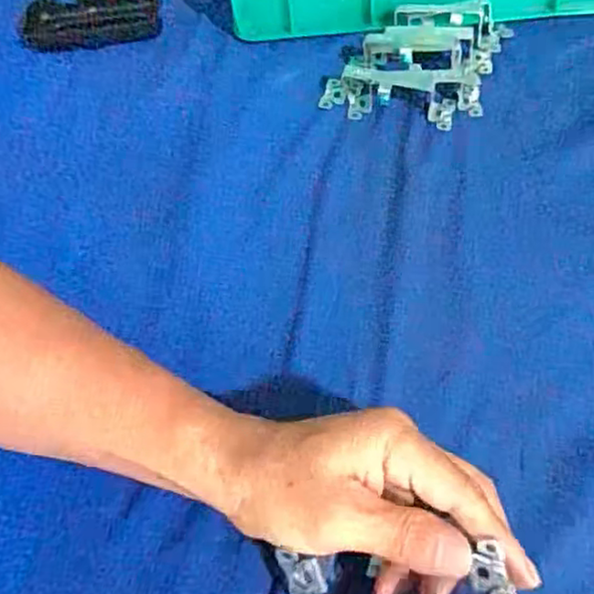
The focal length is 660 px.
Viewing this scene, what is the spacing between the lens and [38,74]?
562 mm

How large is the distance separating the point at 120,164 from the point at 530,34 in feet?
1.197

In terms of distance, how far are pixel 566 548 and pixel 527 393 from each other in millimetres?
101

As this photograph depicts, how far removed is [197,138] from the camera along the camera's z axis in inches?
21.94

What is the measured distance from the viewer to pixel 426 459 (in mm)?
293

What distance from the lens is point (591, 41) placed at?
52.4cm

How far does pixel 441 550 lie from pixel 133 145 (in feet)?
1.343

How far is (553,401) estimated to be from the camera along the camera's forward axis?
0.417 metres

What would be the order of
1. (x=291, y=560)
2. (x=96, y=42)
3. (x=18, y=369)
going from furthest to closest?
(x=96, y=42), (x=18, y=369), (x=291, y=560)

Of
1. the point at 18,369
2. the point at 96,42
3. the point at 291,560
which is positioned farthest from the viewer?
the point at 96,42

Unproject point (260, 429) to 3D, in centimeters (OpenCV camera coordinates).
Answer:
(-1.5, 6.2, 32.5)

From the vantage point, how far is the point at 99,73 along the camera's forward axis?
1.856 feet

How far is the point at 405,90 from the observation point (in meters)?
0.501

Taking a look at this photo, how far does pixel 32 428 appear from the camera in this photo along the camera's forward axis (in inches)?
14.35

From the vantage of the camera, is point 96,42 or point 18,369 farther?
point 96,42

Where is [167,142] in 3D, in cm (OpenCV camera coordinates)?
(-10.5, -13.2, 55.8)

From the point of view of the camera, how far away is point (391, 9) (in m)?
0.531

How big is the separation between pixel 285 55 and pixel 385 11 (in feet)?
0.306

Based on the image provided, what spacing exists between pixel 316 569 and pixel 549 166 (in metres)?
0.330

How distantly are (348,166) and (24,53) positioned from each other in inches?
11.46

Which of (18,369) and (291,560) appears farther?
(18,369)

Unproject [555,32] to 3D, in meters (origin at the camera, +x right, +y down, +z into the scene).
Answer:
(0.226, -0.231, 0.534)
